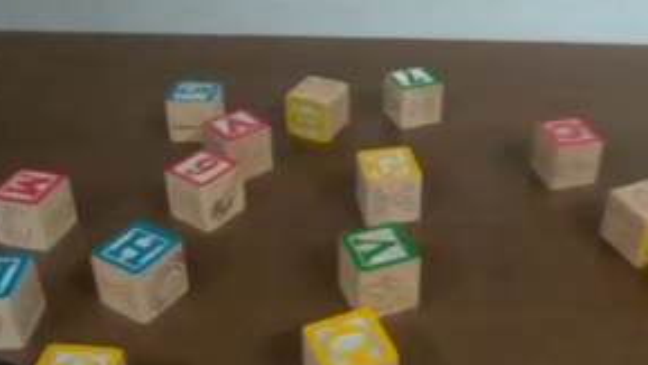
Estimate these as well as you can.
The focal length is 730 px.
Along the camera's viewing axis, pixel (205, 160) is 40.9 cm out.
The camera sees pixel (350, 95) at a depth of 53.5 cm.
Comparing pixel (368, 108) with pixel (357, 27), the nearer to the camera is pixel (368, 108).
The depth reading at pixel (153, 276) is 34.1 cm.
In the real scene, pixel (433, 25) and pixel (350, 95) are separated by 13.2 cm, point to point.
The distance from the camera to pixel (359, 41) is 61.8 cm.
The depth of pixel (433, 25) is 61.7 cm.
